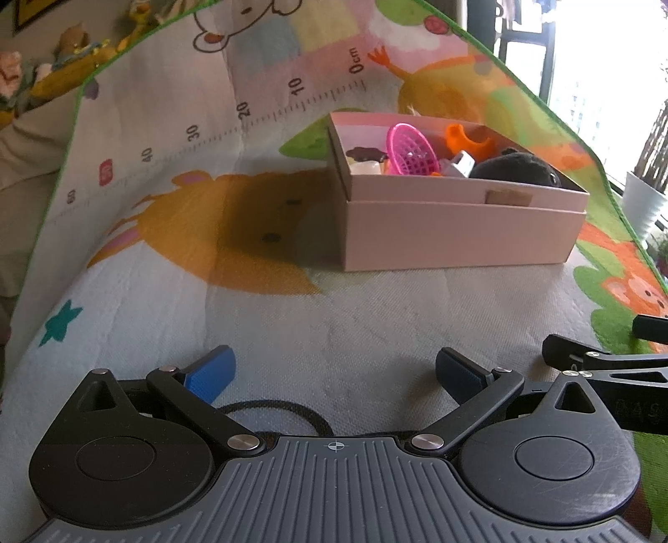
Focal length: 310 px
- Order pixel column 480, row 228 and pixel column 493, row 32 by distance to the camera: which is closest?
- Pixel column 480, row 228
- Depth reading at pixel column 146, row 349? In cm, please. Roughly is fine.
- Approximately 15 cm
- Give the depth of pixel column 405, row 365 relative to the camera. In cm, please. Roughly is fine.
- Approximately 15 cm
- Which of pixel column 295, row 430 and pixel column 103, row 282 is the camera farther from?
- Pixel column 103, row 282
